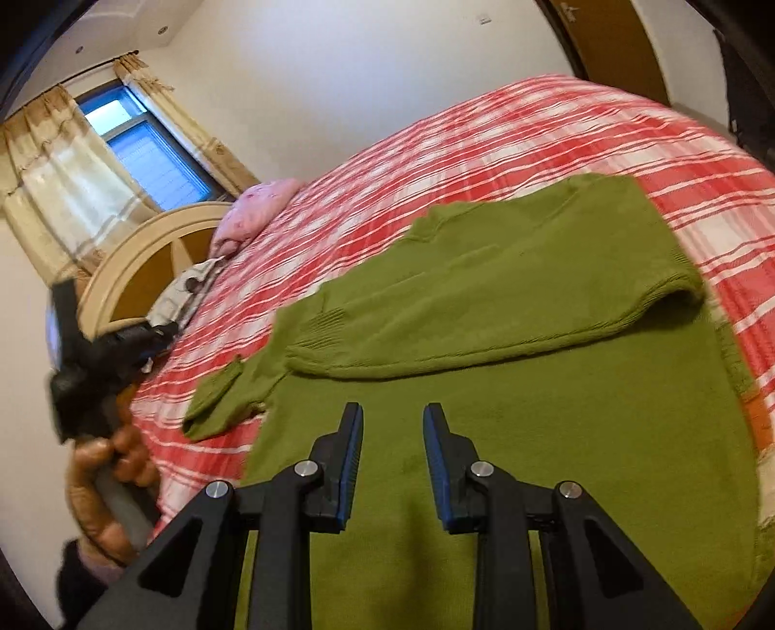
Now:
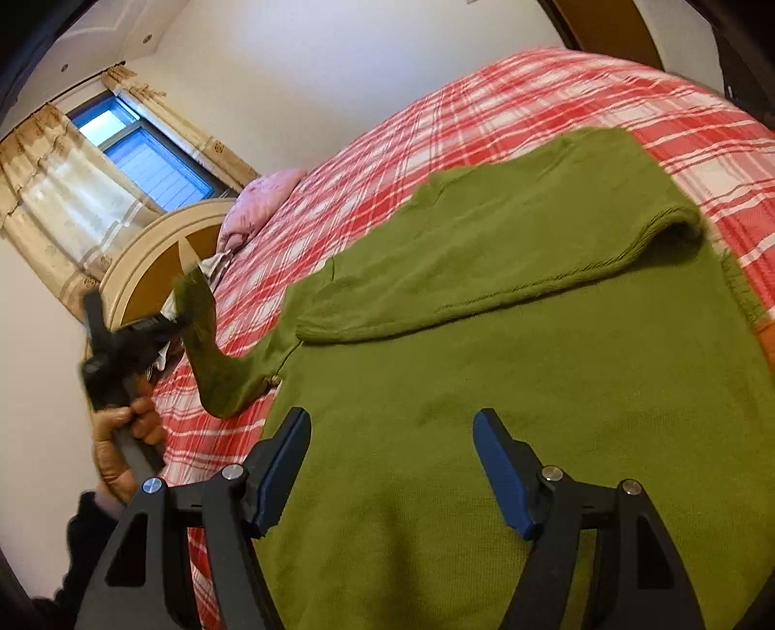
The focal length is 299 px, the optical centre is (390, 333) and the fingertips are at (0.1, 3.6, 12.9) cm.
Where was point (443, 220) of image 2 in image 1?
[439, 261]
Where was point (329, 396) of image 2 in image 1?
[315, 433]
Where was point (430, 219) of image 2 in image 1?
[426, 258]
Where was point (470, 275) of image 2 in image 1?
[462, 325]
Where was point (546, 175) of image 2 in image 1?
[548, 223]
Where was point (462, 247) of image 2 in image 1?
[456, 295]
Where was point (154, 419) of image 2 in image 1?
[142, 455]
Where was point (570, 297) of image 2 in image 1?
[562, 357]
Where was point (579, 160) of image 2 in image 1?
[583, 210]
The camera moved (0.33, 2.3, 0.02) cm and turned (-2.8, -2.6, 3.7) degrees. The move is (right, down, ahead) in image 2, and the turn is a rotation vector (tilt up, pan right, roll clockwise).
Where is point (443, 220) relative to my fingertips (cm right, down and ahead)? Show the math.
Match in image 1: (439, 261)
Lens distortion: too large to triangulate
Estimated depth ≈ 27.9 cm
Right of the camera ≈ 5.2 cm
Down from the camera ≈ -11.3 cm
Offset = (right, down, depth) - fingertips = (5.2, -11.3, 27.9) - (0.1, 3.6, 12.9) = (5.1, -14.9, 15.0) cm
Between the fingers? no
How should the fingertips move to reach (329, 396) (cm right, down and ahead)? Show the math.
Match in image 1: (315, 433)
Lens distortion: too large to triangulate
Estimated depth ≈ 24.6 cm
Right of the camera ≈ -5.2 cm
Down from the camera ≈ 5.3 cm
Offset = (right, down, depth) - fingertips = (-5.2, 5.3, 24.6) - (0.1, 3.6, 12.9) = (-5.3, 1.7, 11.7) cm
Between the fingers? no
